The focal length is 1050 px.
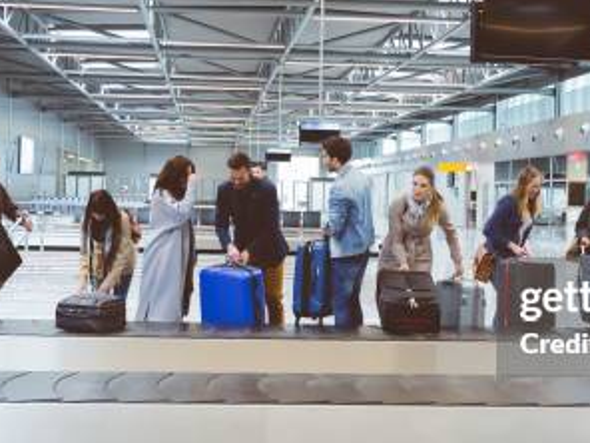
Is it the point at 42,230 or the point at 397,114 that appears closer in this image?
the point at 42,230

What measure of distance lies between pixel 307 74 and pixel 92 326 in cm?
2870

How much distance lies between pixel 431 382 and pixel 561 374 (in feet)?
2.39

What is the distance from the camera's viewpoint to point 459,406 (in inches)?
210

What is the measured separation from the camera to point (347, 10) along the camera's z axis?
71.8 ft

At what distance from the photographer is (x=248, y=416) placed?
17.5ft

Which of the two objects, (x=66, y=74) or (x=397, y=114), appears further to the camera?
(x=397, y=114)

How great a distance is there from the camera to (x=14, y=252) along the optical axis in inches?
319

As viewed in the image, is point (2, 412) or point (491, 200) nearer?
point (2, 412)

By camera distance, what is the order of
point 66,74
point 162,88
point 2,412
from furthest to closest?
point 162,88, point 66,74, point 2,412

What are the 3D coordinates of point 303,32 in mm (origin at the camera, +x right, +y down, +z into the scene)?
(224, -4644, 25922)

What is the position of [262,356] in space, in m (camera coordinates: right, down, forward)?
(-0.22, 0.91, 7.23)

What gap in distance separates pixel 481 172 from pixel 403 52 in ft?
34.5

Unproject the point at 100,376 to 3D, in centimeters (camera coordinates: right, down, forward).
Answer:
(-108, 86, 604)

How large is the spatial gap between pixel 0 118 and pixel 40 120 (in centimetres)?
953

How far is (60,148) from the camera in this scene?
55.4 metres

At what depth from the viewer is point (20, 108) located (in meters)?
43.6

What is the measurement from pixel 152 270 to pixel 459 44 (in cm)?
2080

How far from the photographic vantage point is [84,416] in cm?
532

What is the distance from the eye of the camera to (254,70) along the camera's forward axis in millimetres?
35807

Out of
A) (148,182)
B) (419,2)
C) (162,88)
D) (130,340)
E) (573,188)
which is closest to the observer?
(130,340)

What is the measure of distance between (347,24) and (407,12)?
3224 mm

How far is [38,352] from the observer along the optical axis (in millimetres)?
7385
